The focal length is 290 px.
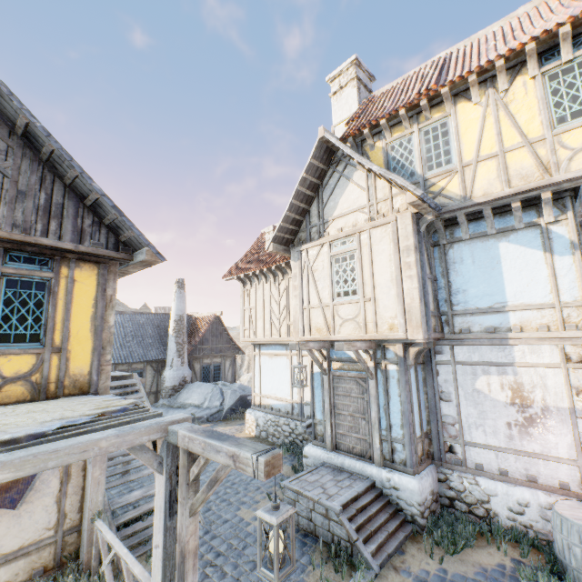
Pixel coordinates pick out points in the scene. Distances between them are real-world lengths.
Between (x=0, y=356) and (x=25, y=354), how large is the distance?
1.02ft

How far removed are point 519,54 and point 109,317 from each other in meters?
10.4

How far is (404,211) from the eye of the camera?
23.7 feet

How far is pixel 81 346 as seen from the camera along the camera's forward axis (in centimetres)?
586

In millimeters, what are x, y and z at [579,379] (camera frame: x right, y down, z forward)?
(5593, 1717, 5637)

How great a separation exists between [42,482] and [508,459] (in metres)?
9.13

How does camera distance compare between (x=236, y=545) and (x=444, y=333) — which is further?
(x=444, y=333)

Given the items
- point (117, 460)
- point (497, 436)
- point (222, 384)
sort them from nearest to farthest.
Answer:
point (497, 436), point (117, 460), point (222, 384)

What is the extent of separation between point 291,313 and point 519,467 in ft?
24.5

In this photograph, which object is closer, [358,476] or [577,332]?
[577,332]

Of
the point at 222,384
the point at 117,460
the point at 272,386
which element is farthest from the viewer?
the point at 222,384

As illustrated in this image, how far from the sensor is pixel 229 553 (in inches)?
223

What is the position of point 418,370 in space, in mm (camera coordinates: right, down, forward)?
(3240, 2018, 7379)

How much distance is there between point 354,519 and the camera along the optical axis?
5.79 metres

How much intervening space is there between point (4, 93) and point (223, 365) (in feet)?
60.2

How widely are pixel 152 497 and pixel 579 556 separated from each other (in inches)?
350

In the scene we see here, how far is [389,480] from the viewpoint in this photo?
661 centimetres

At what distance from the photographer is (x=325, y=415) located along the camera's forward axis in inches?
323

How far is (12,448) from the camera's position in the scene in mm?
3045

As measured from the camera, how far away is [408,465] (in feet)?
21.6

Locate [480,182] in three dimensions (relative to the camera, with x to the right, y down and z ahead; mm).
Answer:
(4276, -2451, 6562)

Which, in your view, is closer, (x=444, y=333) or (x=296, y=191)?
(x=444, y=333)

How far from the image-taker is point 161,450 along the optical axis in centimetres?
391
